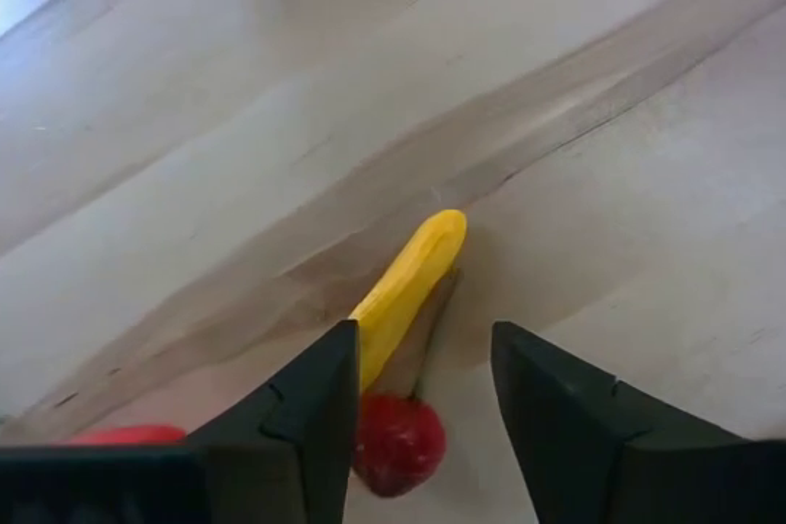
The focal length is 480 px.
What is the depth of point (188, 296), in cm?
12.6
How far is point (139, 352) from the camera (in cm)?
12.7
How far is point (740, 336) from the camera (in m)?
0.11
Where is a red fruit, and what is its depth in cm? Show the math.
Location: (399, 434)
Edges: (396, 495), (404, 399)
Size in pixels = sqrt((404 - 396)^2 + (495 - 399)^2) = 96 px
True size ≈ 2.0 cm
Distance = focal length * true size / size in pixels = 480 * 2.0 / 96 = 10.0 cm
